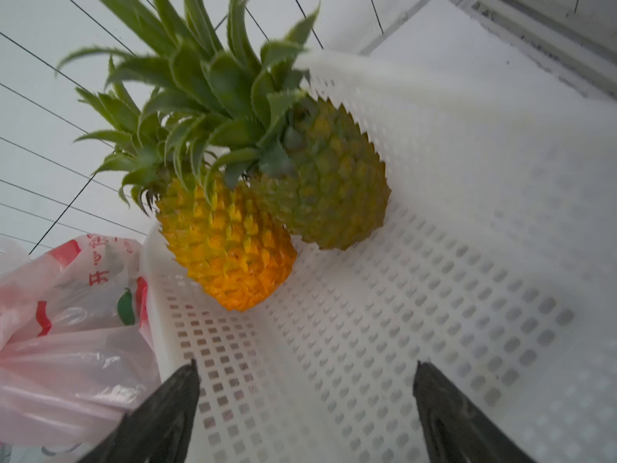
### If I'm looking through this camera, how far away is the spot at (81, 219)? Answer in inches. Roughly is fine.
Close to 19 inches.

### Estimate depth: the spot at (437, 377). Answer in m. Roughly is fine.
It's 0.08 meters away.

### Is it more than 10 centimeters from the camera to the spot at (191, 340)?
Yes.

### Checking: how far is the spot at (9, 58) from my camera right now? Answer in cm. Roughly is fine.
Somewhere near 28 centimeters.

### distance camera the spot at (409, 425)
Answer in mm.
186 millimeters or so.

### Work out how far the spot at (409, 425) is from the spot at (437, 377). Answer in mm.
I get 137 millimeters.

